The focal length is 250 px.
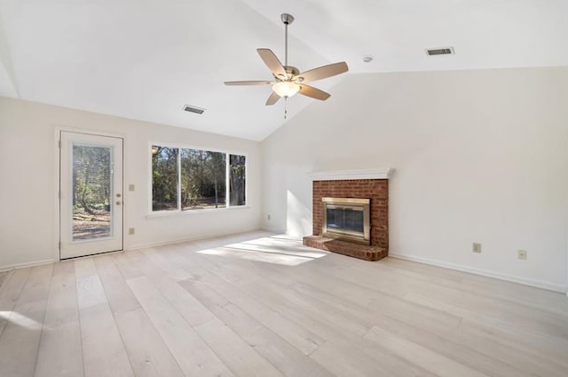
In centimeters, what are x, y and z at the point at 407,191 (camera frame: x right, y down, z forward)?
(194, 4, 389)

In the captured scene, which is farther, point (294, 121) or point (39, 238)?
point (294, 121)

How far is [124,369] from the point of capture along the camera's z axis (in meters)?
1.56

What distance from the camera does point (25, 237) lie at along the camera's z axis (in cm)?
349

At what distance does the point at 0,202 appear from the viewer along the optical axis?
10.9 ft

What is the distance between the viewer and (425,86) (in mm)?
3664

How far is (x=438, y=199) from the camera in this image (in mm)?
3593

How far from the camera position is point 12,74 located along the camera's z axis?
294cm

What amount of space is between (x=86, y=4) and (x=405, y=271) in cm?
467

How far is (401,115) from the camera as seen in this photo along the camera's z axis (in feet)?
12.9

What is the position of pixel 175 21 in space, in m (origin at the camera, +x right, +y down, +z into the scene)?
(-1.22, -1.87, 2.77)

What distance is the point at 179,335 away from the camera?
192 centimetres

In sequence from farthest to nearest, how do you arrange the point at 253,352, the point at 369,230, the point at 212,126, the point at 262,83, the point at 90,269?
the point at 212,126, the point at 369,230, the point at 90,269, the point at 262,83, the point at 253,352

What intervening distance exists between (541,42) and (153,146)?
552cm

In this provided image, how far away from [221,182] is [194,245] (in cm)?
171

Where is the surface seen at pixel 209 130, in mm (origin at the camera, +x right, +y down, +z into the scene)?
(-1625, -1272, 5384)

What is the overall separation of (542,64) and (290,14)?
113 inches

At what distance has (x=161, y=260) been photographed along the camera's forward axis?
12.6 ft

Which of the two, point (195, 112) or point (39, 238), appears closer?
point (39, 238)

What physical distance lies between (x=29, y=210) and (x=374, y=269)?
4950 mm

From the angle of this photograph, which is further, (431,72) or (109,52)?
(431,72)

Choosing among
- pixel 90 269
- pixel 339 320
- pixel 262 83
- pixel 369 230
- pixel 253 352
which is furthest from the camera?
pixel 369 230

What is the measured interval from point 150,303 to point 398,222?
11.7 feet
